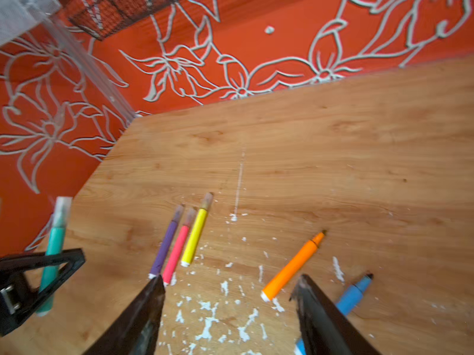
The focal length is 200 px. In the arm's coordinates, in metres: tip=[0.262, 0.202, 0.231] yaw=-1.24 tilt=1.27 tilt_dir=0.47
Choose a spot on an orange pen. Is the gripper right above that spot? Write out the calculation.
Orange pen: pixel (271, 290)
Where the gripper would land: (301, 339)
Error right in the image ≈ -0.024 m
Error up in the image ≈ 0.047 m
Image right, in the arm's axes = (cos(yaw), sin(yaw)) = (cos(-1.24), sin(-1.24)) = (0.325, -0.946)
Image up, in the arm's axes = (-sin(yaw), cos(yaw)) = (0.946, 0.325)
Move = error right × image right + error up × image up = -0.024 × (0.325, -0.946) + 0.047 × (0.946, 0.325) = (0.037, 0.038) m
Goal = tip + move = (0.262, 0.202) + (0.037, 0.038) = (0.299, 0.240) m
Length of the move = √(0.037² + 0.038²) = 0.053 m
Lined up (within 0.02 m)? 0.053 ≥ 0.02, so no
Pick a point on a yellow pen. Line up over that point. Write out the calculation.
Yellow pen: pixel (202, 213)
Where the gripper would land: (301, 339)
Error right in the image ≈ -0.137 m
Error up in the image ≈ 0.184 m
Image right, in the arm's axes = (cos(yaw), sin(yaw)) = (cos(-1.24), sin(-1.24)) = (0.325, -0.946)
Image up, in the arm's axes = (-sin(yaw), cos(yaw)) = (0.946, 0.325)
Move = error right × image right + error up × image up = -0.137 × (0.325, -0.946) + 0.184 × (0.946, 0.325) = (0.130, 0.189) m
Goal = tip + move = (0.262, 0.202) + (0.130, 0.189) = (0.392, 0.391) m
Length of the move = √(0.130² + 0.189²) = 0.229 m
Lined up already (within 0.02 m)? 0.229 ≥ 0.02, so no
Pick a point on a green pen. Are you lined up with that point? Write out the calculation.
Green pen: pixel (64, 201)
Where the gripper would land: (301, 339)
Error right in the image ≈ -0.234 m
Error up in the image ≈ 0.124 m
Image right, in the arm's axes = (cos(yaw), sin(yaw)) = (cos(-1.24), sin(-1.24)) = (0.325, -0.946)
Image up, in the arm's axes = (-sin(yaw), cos(yaw)) = (0.946, 0.325)
Move = error right × image right + error up × image up = -0.234 × (0.325, -0.946) + 0.124 × (0.946, 0.325) = (0.041, 0.262) m
Goal = tip + move = (0.262, 0.202) + (0.041, 0.262) = (0.303, 0.464) m
Length of the move = √(0.041² + 0.262²) = 0.265 m
Lined up (within 0.02 m)? 0.265 ≥ 0.02, so no
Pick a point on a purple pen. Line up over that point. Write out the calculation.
Purple pen: pixel (158, 261)
Where the gripper would land: (301, 339)
Error right in the image ≈ -0.219 m
Error up in the image ≈ 0.112 m
Image right, in the arm's axes = (cos(yaw), sin(yaw)) = (cos(-1.24), sin(-1.24)) = (0.325, -0.946)
Image up, in the arm's axes = (-sin(yaw), cos(yaw)) = (0.946, 0.325)
Move = error right × image right + error up × image up = -0.219 × (0.325, -0.946) + 0.112 × (0.946, 0.325) = (0.035, 0.244) m
Goal = tip + move = (0.262, 0.202) + (0.035, 0.244) = (0.297, 0.446) m
Length of the move = √(0.035² + 0.244²) = 0.246 m
Lined up already (within 0.02 m)? 0.246 ≥ 0.02, so no
